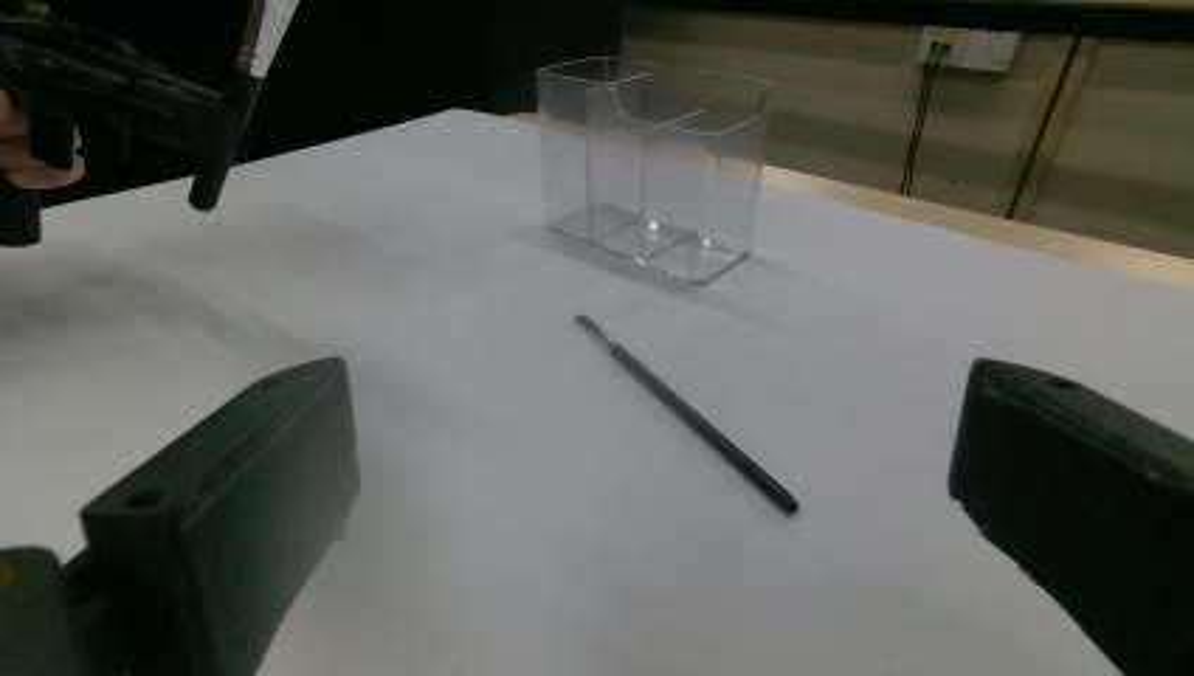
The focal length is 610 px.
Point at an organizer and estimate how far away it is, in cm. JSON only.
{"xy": [651, 128], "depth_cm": 31.5}
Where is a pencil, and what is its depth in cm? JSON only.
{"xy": [770, 485], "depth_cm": 21.7}
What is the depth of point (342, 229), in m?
0.419
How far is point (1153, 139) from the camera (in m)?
1.124
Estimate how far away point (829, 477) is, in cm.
22.5
